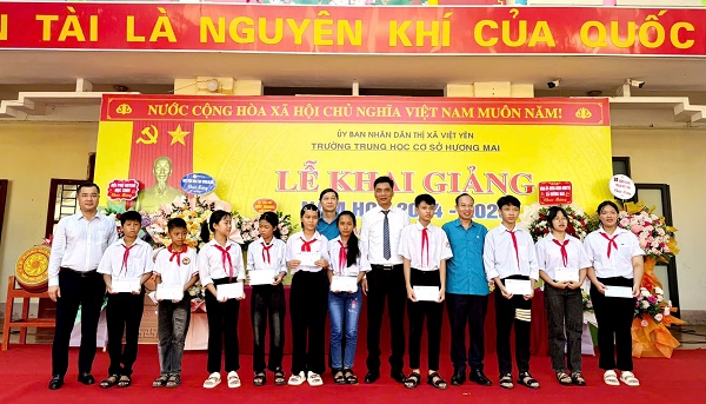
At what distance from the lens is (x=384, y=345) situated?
4.29m

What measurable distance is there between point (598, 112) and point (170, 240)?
187 inches

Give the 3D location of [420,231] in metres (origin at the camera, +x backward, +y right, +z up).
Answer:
(-3.26, 0.47, -0.20)

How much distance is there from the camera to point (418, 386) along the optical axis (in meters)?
3.14

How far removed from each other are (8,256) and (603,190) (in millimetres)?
7468

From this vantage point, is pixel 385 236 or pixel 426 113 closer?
pixel 385 236

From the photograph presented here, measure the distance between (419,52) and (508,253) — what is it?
2.48 m

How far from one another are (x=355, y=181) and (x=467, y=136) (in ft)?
4.43

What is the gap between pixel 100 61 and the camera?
5.12 metres

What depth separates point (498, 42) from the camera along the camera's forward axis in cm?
480

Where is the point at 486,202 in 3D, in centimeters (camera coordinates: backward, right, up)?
(-520, 147, 0)

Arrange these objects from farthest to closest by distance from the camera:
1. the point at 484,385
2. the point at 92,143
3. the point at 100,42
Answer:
the point at 92,143 > the point at 100,42 > the point at 484,385

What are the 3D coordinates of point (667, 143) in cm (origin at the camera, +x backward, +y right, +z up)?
(-639, 424, 79)

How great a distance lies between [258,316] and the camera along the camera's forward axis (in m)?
3.23

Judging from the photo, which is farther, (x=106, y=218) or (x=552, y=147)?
(x=552, y=147)

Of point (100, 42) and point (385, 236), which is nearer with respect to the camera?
point (385, 236)

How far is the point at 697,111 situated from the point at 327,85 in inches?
169

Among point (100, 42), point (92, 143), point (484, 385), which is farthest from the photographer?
point (92, 143)

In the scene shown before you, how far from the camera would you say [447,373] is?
3.58 m

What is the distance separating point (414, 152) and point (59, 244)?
3.48m

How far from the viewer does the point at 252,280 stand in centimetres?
318

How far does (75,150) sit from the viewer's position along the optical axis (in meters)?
6.44

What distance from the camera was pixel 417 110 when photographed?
531 cm
